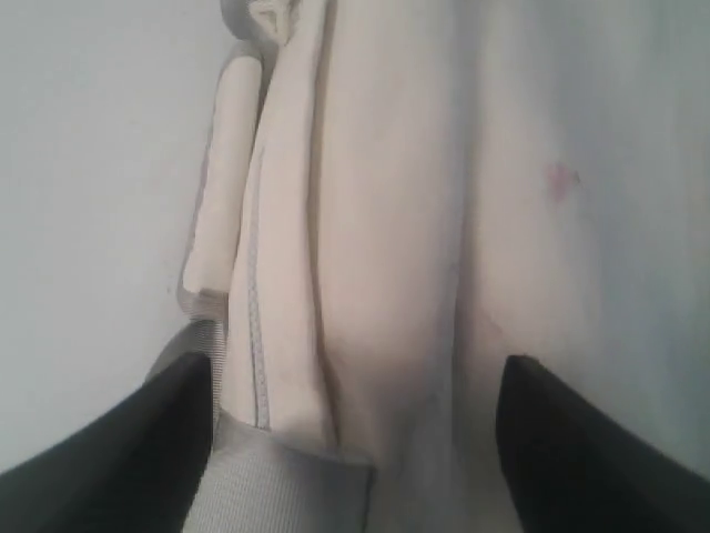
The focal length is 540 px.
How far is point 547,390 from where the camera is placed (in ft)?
0.32

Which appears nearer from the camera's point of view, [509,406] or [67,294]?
[509,406]

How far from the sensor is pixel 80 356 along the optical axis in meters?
0.26

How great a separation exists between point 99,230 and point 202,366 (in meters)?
0.19

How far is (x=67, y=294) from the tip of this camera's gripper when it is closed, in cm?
19.7

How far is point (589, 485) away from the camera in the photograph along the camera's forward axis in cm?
8.2

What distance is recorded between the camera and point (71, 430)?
0.25m

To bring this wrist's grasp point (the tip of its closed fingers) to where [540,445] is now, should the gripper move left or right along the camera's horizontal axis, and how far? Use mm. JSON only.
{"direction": "right", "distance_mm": 32}

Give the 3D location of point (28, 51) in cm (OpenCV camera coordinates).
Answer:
(-16.6, -9.7, 28.2)

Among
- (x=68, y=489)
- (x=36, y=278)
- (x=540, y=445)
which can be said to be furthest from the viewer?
(x=36, y=278)

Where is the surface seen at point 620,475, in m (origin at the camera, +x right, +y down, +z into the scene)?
(0.036, 0.031, 0.074)

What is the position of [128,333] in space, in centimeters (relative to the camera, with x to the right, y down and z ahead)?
(-10.7, 4.4, 26.3)

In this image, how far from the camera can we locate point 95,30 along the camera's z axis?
288 mm

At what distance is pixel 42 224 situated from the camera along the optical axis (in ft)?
0.87

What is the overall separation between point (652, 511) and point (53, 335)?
259mm

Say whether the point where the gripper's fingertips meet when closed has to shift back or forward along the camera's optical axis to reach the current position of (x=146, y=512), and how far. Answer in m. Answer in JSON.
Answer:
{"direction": "back", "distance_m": 0.035}

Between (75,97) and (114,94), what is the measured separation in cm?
1.9

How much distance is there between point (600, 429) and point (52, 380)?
24.7 centimetres

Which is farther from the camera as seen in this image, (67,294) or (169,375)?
(67,294)

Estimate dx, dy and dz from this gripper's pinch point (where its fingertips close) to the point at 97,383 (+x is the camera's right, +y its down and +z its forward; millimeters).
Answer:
(-120, 34, 136)

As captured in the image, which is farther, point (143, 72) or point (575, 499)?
point (143, 72)

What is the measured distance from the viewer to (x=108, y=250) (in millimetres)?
269

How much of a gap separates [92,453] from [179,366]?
0.03 m

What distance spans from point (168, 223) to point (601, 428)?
0.770 feet

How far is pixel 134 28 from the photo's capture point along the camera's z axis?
0.29m

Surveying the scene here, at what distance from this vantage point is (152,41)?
29.4 cm

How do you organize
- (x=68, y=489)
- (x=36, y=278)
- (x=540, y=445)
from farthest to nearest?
(x=36, y=278) > (x=540, y=445) > (x=68, y=489)
